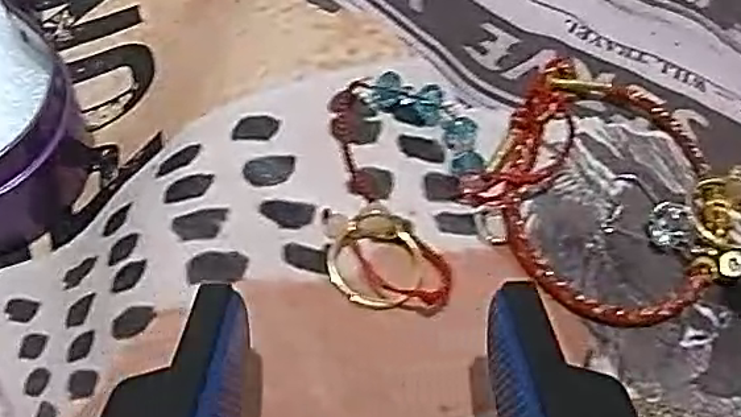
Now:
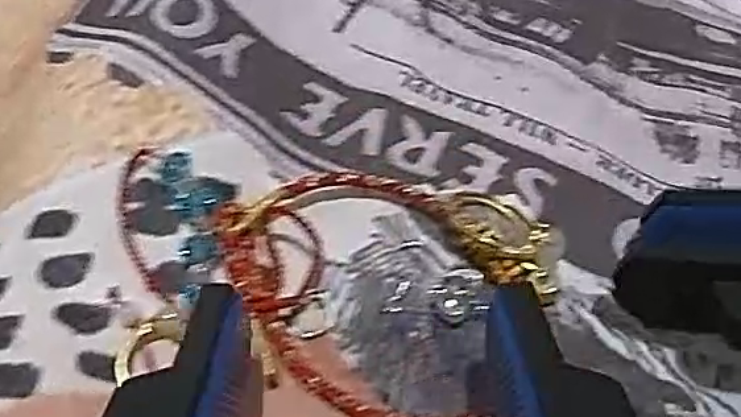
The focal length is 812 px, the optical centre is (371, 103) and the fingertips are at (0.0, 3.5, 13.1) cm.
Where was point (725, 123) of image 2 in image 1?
out of view
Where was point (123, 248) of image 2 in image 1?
[326, 153]
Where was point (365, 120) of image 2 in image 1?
[538, 59]
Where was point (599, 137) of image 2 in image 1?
out of view
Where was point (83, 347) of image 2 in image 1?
[289, 240]
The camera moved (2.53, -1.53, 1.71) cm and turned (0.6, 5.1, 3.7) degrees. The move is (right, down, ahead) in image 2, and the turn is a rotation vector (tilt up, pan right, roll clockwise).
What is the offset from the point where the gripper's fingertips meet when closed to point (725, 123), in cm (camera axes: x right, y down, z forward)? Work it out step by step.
Same point in image 1: out of view, so can't triangulate
Depth ≈ 20.5 cm
Right of the camera ≈ 9.6 cm
Down from the camera ≈ 0.5 cm
From the fingertips = (right, down, depth) − fingertips = (9.6, 0.5, 20.5) − (0.0, 3.5, 13.1) = (9.6, -3.0, 7.4) cm
Between the fingers? no
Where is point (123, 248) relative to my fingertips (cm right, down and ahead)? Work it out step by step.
Same point in image 1: (326, 153)
Lens distortion: too large to triangulate
Depth ≈ 15.7 cm
Right of the camera ≈ -5.0 cm
Down from the camera ≈ 2.9 cm
From the fingertips = (right, down, depth) − fingertips = (-5.0, 2.9, 15.7) − (0.0, 3.5, 13.1) = (-5.0, -0.6, 2.6) cm
Between the fingers? no
